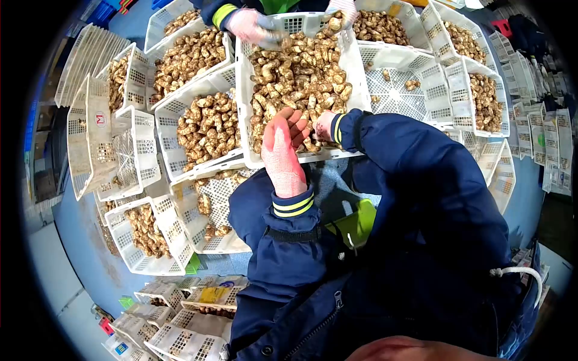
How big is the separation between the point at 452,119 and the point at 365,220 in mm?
630

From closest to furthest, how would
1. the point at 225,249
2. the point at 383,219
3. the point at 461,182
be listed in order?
the point at 461,182
the point at 383,219
the point at 225,249

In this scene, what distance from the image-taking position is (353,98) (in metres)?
0.500

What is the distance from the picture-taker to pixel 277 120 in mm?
276

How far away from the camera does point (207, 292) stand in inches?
25.47

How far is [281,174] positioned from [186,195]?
2.301ft

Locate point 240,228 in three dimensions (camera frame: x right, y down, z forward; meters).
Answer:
(-0.122, 0.094, 0.342)

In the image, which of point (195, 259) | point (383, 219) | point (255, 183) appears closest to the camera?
point (255, 183)

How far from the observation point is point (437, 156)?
215 millimetres

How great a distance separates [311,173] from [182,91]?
2.151 ft

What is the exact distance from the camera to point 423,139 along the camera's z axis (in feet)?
0.762

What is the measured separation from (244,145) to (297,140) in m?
0.194

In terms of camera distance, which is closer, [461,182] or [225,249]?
[461,182]

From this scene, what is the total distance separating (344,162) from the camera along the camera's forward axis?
2.644 ft

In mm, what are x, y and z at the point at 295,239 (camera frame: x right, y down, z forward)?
(-11, 94, 287)

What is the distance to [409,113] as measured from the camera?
2.476ft

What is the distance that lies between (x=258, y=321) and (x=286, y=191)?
0.724 ft

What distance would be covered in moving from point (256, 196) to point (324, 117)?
0.872 feet

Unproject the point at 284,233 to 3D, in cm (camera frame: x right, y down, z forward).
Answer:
(-2.9, 8.4, 28.4)

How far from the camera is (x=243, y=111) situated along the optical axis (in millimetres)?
442

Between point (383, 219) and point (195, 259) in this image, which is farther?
point (195, 259)

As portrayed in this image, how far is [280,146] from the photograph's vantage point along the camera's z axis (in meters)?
0.263

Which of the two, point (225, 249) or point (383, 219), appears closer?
point (383, 219)
